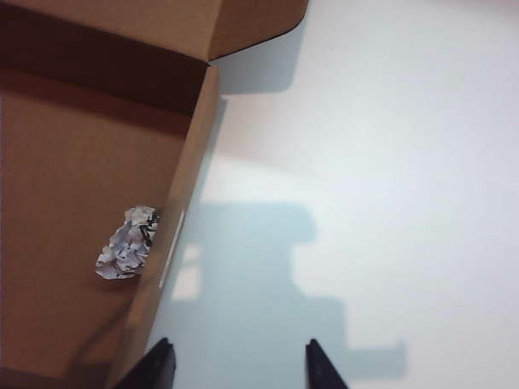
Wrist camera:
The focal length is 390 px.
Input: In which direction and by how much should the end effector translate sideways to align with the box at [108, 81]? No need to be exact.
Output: left: 10 cm
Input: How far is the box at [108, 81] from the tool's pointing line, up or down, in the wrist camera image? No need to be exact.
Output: up: 2 cm
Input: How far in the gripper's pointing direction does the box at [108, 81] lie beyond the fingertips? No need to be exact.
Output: 19 cm
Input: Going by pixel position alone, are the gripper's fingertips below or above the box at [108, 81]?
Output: below
